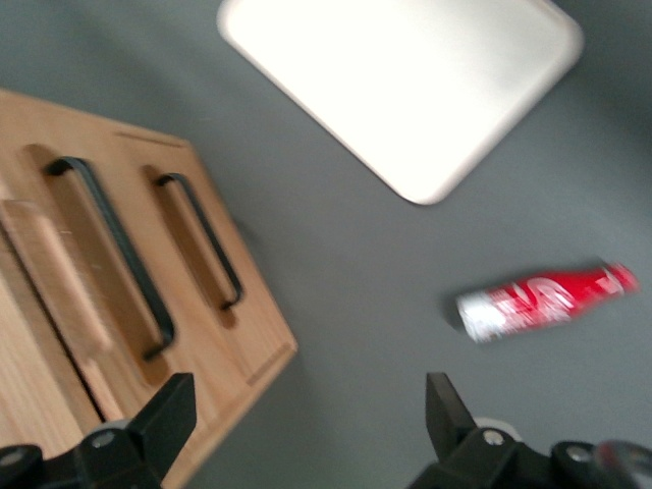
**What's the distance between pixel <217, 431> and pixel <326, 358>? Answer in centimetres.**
24.0 cm.

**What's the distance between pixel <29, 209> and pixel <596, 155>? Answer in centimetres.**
56.4 cm.

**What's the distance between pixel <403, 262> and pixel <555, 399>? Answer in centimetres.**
26.3 cm.

